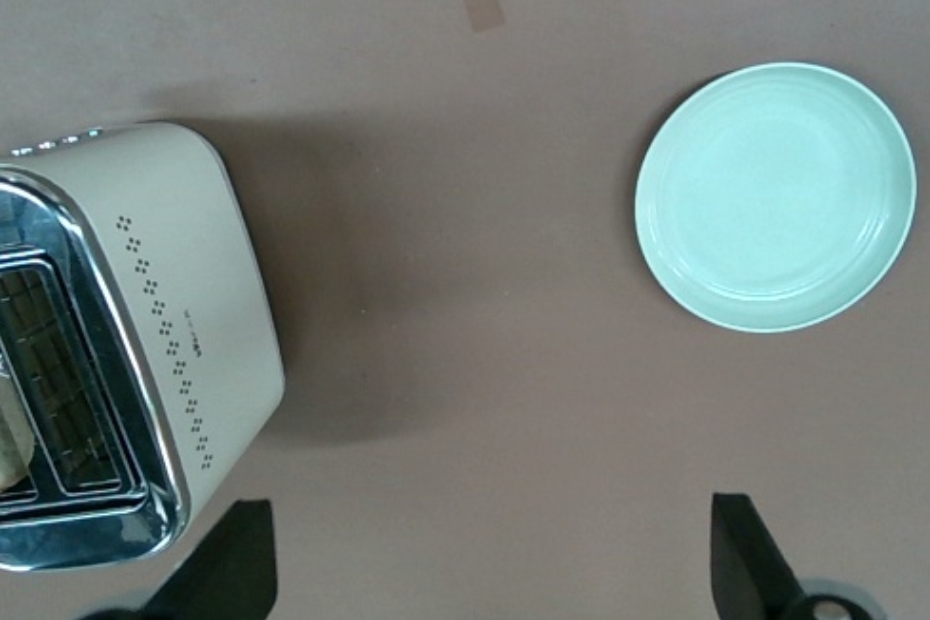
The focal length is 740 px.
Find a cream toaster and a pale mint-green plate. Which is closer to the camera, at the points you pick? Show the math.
Cream toaster: at (158, 322), depth ≈ 42.7 cm
Pale mint-green plate: at (776, 196), depth ≈ 53.9 cm
Depths: 42.7 < 53.9
Closer to the camera: cream toaster
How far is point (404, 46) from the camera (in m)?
0.523
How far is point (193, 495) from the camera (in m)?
0.445
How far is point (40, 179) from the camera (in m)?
0.381
